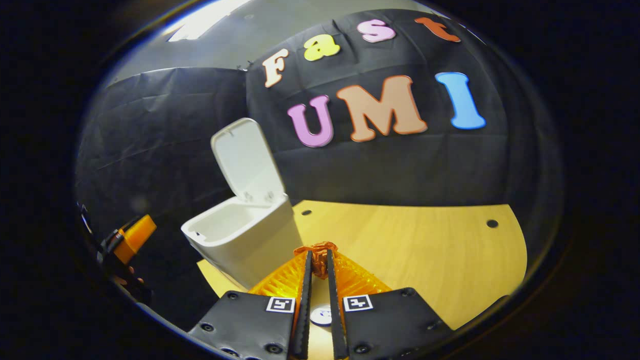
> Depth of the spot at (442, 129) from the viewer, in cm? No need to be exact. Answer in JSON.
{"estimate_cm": 52}
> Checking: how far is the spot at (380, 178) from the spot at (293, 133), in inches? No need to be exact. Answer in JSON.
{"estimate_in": 23}
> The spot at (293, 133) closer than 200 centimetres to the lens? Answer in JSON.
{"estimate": true}
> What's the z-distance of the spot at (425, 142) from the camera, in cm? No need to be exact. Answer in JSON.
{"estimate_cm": 58}
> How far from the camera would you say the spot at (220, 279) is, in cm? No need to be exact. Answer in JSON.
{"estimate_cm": 40}
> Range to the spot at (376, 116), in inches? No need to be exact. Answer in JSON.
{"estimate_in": 26}
